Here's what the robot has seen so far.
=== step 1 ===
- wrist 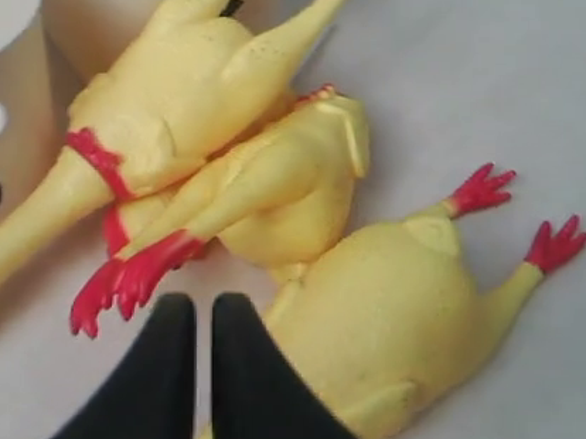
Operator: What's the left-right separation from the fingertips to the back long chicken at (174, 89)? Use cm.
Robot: left: 1.5
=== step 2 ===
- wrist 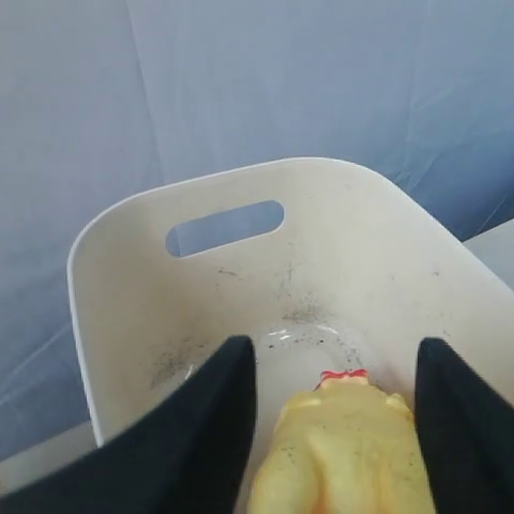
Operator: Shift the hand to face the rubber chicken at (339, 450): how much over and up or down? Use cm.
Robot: right: 0.1; down: 9.2
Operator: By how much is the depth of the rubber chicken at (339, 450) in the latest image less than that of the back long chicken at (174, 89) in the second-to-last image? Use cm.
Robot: 15.6
